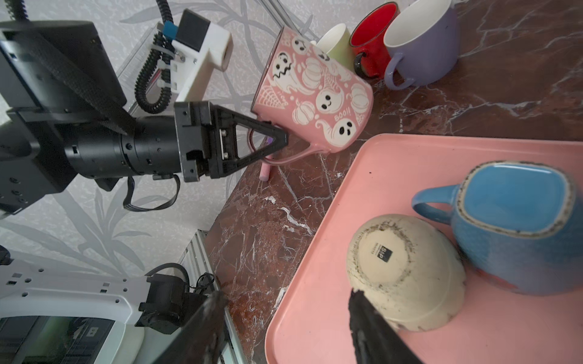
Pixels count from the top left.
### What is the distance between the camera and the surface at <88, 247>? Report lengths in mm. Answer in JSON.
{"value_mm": 601}

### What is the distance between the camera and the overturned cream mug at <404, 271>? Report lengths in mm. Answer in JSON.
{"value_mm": 170}

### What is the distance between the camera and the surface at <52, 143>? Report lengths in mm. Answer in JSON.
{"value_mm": 179}

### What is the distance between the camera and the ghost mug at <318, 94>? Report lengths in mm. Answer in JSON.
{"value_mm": 201}

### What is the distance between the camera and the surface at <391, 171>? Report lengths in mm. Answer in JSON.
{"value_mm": 312}

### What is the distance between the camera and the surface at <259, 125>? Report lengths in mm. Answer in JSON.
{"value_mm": 217}

